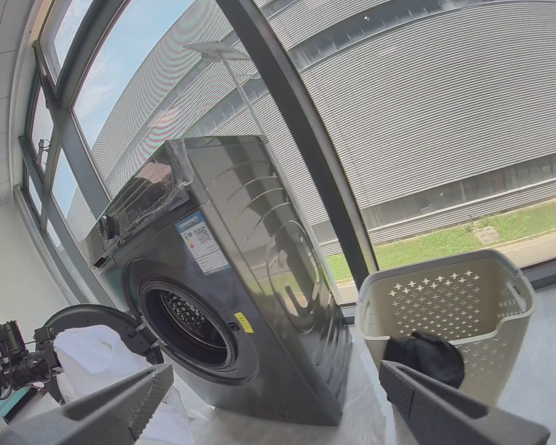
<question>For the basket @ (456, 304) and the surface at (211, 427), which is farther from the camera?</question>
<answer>The surface at (211, 427).</answer>
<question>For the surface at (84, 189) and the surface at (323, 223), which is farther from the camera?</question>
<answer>The surface at (84, 189).</answer>
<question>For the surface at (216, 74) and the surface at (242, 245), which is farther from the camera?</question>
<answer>The surface at (216, 74).</answer>
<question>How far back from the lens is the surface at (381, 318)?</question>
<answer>61 cm.</answer>
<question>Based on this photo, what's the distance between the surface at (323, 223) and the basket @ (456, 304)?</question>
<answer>54 cm.</answer>
